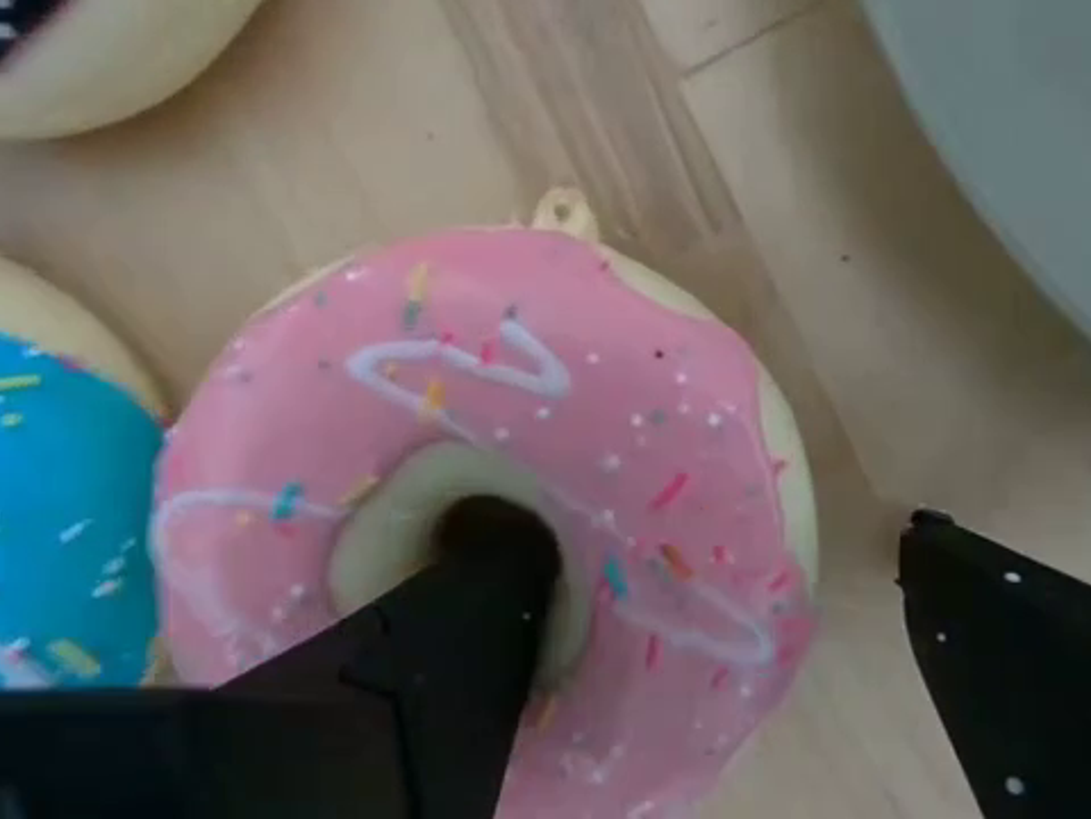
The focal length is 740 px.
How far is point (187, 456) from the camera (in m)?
0.089
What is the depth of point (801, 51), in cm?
10.0
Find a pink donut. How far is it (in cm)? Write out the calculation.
Pixel: (601, 456)
Endpoints: (211, 365), (813, 623)
Apparent size = sqrt((813 - 211)^2 + (623 - 365)^2) = 655 px
Actual size ≈ 8.0 cm
Depth = focal length * actual size / apparent size = 740 * 8.0 / 655 = 9.0 cm
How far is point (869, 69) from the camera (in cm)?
10.1
